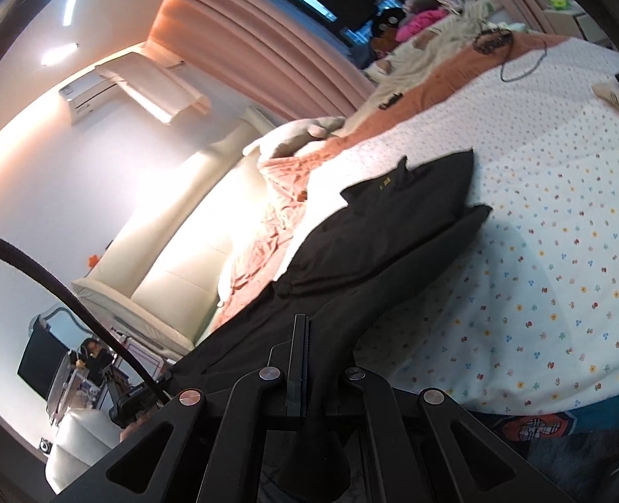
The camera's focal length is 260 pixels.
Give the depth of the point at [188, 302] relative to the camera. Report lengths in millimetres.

1102mm

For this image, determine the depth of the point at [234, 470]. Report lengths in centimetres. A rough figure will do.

4cm

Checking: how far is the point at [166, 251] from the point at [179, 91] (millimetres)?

1153mm

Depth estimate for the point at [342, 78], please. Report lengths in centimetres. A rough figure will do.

143cm

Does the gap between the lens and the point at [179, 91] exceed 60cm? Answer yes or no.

Yes

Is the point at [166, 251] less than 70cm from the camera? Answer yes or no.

No

